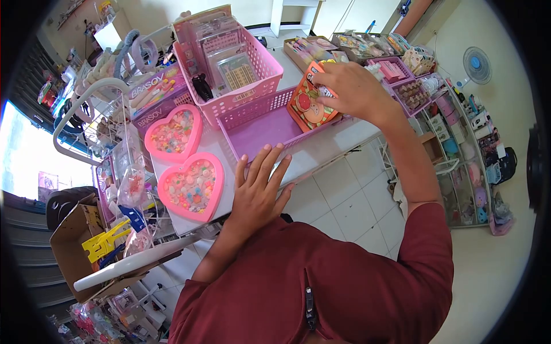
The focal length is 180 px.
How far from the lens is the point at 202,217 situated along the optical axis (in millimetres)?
318

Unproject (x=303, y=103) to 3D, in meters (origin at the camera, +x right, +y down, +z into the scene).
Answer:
(0.071, -0.141, 0.367)

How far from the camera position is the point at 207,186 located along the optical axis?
0.34 metres

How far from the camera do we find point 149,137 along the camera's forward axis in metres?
0.34

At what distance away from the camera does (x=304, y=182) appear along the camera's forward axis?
1.43 m

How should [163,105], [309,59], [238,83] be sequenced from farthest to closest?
[309,59] > [238,83] > [163,105]

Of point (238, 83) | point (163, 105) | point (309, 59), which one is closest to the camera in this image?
point (163, 105)

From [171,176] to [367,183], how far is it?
1679mm

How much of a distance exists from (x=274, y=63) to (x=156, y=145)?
1.042 feet

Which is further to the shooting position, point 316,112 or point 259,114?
point 259,114

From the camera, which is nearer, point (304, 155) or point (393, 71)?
point (304, 155)

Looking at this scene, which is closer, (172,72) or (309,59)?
(172,72)

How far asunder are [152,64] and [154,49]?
0.236 feet

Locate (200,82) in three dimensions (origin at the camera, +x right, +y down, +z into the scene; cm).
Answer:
(-17.6, -21.3, 37.6)

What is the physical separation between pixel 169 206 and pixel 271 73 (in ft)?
1.17

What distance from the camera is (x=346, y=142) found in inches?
16.45

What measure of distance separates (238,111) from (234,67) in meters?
0.12

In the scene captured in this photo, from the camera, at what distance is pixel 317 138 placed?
41.1 centimetres

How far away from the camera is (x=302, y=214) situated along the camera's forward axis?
1402 millimetres

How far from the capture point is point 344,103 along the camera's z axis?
0.842 ft

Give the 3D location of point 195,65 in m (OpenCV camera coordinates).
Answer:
(-0.209, -0.284, 0.394)

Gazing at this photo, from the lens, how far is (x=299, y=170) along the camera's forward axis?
0.40 meters

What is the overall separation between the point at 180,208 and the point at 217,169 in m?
0.11
